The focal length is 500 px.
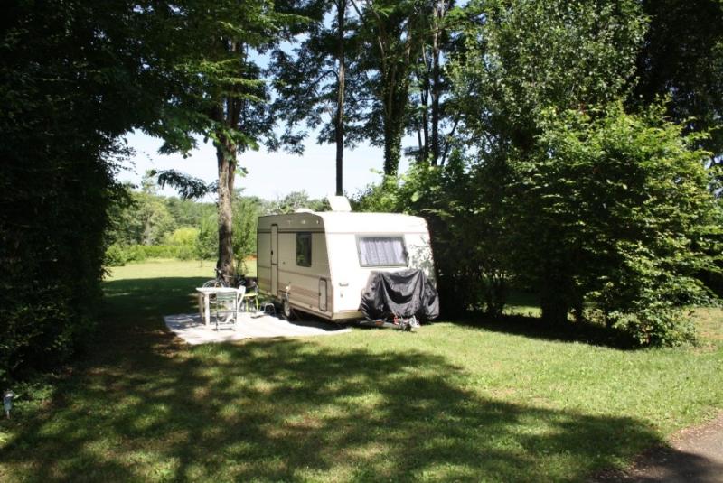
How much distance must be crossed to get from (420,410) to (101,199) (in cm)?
528

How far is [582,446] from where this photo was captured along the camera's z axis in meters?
4.05

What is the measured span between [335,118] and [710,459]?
20.8 m

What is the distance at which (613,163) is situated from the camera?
7.80m

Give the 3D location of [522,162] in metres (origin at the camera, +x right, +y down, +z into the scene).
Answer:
(2.87, -1.40, 8.90)

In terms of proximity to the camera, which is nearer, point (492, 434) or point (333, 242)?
point (492, 434)

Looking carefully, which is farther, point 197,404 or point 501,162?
point 501,162

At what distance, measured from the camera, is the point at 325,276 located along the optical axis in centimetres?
912

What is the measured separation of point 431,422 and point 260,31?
39.0 ft

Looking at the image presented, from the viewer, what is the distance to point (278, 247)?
11.5m

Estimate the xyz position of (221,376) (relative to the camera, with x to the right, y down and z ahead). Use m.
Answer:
(-1.73, 1.68, 6.22)

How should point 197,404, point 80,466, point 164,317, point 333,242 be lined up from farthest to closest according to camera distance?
point 164,317 > point 333,242 > point 197,404 > point 80,466

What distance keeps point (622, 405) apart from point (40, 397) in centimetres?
593

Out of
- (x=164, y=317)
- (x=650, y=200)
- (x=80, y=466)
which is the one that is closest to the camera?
(x=80, y=466)

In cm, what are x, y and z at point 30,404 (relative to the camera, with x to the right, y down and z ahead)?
(-331, 163, 500)

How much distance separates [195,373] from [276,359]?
1.18 metres

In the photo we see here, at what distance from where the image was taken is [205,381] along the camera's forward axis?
6023 millimetres

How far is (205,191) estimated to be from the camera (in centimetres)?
1389

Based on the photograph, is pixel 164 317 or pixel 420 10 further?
pixel 420 10

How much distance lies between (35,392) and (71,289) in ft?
3.91

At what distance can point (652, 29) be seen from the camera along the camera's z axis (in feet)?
48.9

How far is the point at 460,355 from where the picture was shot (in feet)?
23.8

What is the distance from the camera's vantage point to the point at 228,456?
3.93m
